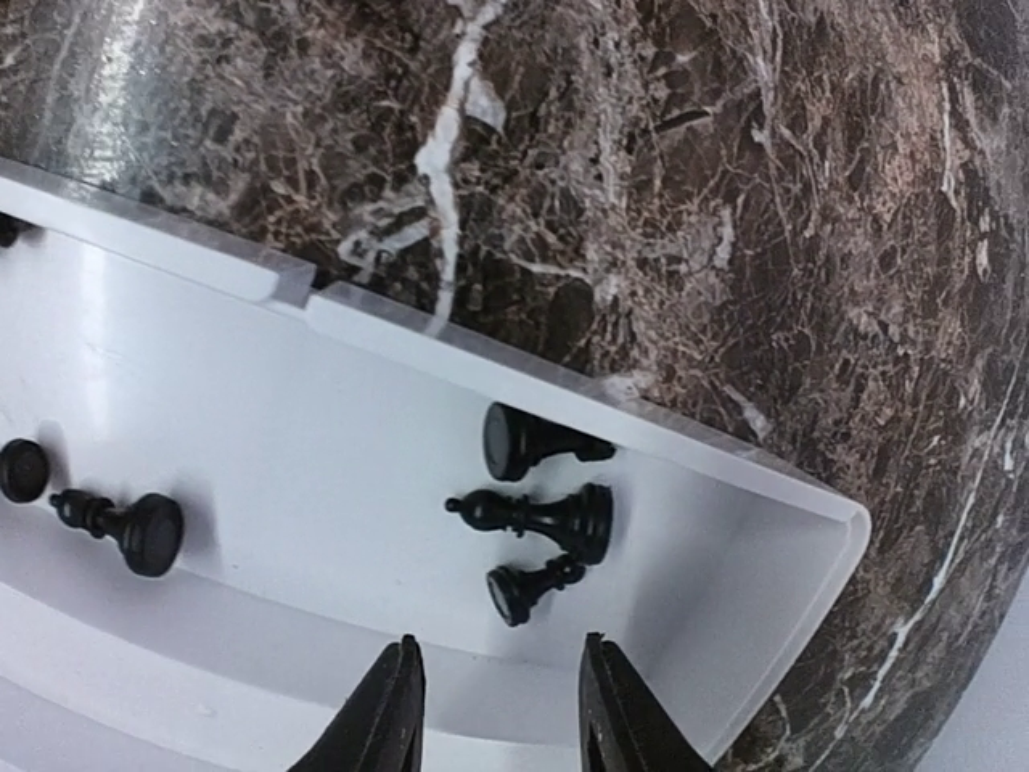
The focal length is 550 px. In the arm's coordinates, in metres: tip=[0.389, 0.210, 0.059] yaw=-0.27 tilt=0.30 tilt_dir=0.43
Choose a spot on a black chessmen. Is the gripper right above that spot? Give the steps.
Black chessmen: pixel (148, 529)
Going straight down, the gripper lands at: (464, 558)
Offset right in the image ≈ -0.072 m
Offset up in the image ≈ 0.020 m
Image right, in the arm's axes = (cos(yaw), sin(yaw)) = (cos(-0.27), sin(-0.27)) = (0.964, -0.267)
Image up, in the arm's axes = (-sin(yaw), cos(yaw)) = (0.267, 0.964)
Move = offset right × image right + offset up × image up = -0.072 × (0.964, -0.267) + 0.020 × (0.267, 0.964) = (-0.064, 0.039) m
Target = tip + move = (0.389, 0.210) + (-0.064, 0.039) = (0.325, 0.249) m
Length of the move = √((-0.064)² + 0.039²) = 0.075 m
Lined up (within 0.02 m)? 0.075 ≥ 0.02, so no
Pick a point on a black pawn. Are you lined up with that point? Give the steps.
Black pawn: pixel (576, 521)
Going straight down, the gripper lands at: (464, 558)
Offset right in the image ≈ 0.023 m
Offset up in the image ≈ 0.014 m
Image right, in the arm's axes = (cos(yaw), sin(yaw)) = (cos(-0.27), sin(-0.27)) = (0.964, -0.267)
Image up, in the arm's axes = (-sin(yaw), cos(yaw)) = (0.267, 0.964)
Move = offset right × image right + offset up × image up = 0.023 × (0.964, -0.267) + 0.014 × (0.267, 0.964) = (0.026, 0.007) m
Target = tip + move = (0.389, 0.210) + (0.026, 0.007) = (0.415, 0.217) m
Length of the move = √(0.026² + 0.007²) = 0.027 m
Lined up (within 0.02 m)? 0.027 ≥ 0.02, so no
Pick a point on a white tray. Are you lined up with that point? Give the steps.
White tray: pixel (177, 361)
Going straight down, the gripper lands at: (464, 558)
Offset right in the image ≈ -0.062 m
Offset up in the image ≈ 0.053 m
Image right, in the arm's axes = (cos(yaw), sin(yaw)) = (cos(-0.27), sin(-0.27)) = (0.964, -0.267)
Image up, in the arm's axes = (-sin(yaw), cos(yaw)) = (0.267, 0.964)
Move = offset right × image right + offset up × image up = -0.062 × (0.964, -0.267) + 0.053 × (0.267, 0.964) = (-0.046, 0.068) m
Target = tip + move = (0.389, 0.210) + (-0.046, 0.068) = (0.343, 0.278) m
Length of the move = √((-0.046)² + 0.068²) = 0.082 m
Lined up (within 0.02 m)? 0.082 ≥ 0.02, so no
